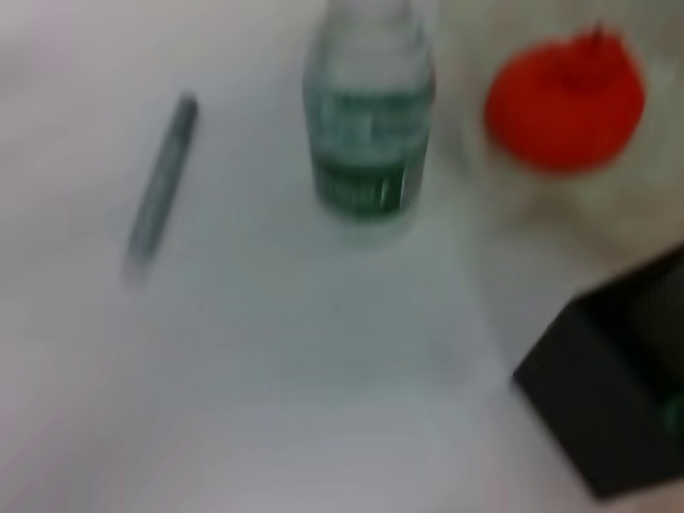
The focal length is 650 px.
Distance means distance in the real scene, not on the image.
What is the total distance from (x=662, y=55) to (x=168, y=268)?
1.084ft

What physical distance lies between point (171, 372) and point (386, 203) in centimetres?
14.0

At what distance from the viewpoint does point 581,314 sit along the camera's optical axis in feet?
0.756

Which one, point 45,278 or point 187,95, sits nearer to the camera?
point 45,278

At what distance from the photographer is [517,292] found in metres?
0.351

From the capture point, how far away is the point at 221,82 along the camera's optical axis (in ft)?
1.388

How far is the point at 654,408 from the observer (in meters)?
0.215

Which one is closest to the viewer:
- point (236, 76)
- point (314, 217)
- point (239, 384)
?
point (239, 384)

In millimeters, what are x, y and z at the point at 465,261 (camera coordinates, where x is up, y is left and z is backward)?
(-2, -65, -360)

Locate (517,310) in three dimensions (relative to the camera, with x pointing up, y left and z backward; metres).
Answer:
(-0.028, -0.090, -0.346)

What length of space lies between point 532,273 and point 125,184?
241mm

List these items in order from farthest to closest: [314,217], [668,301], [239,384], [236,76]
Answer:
1. [236,76]
2. [314,217]
3. [239,384]
4. [668,301]

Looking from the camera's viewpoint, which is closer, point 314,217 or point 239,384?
point 239,384

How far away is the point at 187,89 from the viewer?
0.421 metres

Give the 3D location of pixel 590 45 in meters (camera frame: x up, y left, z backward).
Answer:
(0.110, -0.125, -0.339)

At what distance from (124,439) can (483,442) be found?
174mm

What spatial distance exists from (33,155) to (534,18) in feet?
1.069

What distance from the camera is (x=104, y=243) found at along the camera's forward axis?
36.9cm

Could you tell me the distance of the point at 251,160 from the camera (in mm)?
394

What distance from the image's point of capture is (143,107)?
0.414m

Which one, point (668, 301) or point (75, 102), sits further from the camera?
point (75, 102)

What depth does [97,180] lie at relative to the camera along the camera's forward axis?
1.275 feet

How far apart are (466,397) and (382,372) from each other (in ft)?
0.144
